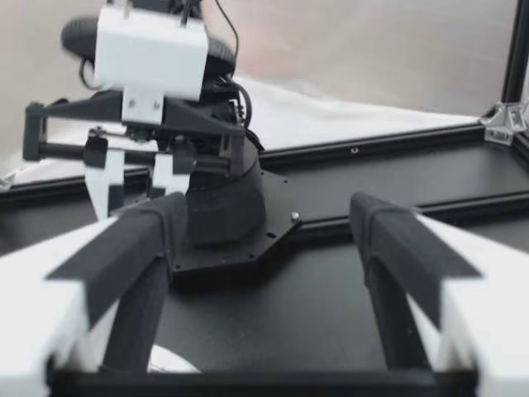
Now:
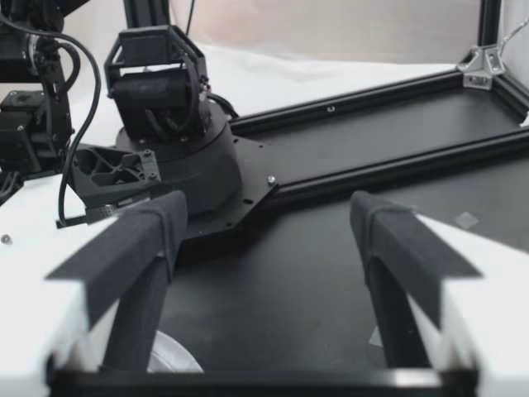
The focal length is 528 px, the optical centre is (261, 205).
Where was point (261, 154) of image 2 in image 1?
[286, 189]
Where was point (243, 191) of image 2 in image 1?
[267, 225]
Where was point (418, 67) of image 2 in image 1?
[443, 117]
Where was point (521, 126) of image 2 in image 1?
out of view
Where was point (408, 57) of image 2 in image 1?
[433, 106]
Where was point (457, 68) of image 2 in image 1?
[479, 121]
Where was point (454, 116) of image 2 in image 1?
[474, 168]
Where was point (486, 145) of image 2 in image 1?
[505, 200]
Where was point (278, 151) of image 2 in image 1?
[301, 188]
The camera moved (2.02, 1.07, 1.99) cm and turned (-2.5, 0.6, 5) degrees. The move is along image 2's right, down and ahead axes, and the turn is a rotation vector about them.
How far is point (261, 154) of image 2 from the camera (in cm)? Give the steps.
Match in image 1: (286, 189)
Lens distortion: small
Corrected for the turn = (286, 189) rotated by (2.5, -0.6, -5) degrees = (278, 164)
Shift in x = 278 - 261 = 17 px
Pixels from centre = 278 - 261 = 17 px
Depth = (focal length * move right - pixels from centre * move ahead) / shift = (528 * 2.02 - 17 * 1.99) / 17 = (1066.56 - 33.83) / 17 = 1032.73 / 17 = 60.7 cm
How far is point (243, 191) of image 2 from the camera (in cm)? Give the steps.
Match in image 1: (267, 225)
Lens distortion: small
Corrected for the turn = (267, 225) rotated by (2.5, -0.6, -5) degrees = (262, 202)
Shift in x = 262 - 243 = 19 px
Pixels from centre = 262 - 261 = 1 px
Depth = (focal length * move right - pixels from centre * move ahead) / shift = (528 * 2.02 - 1 * 1.99) / 19 = (1066.56 - 1.99) / 19 = 1064.57 / 19 = 56.0 cm
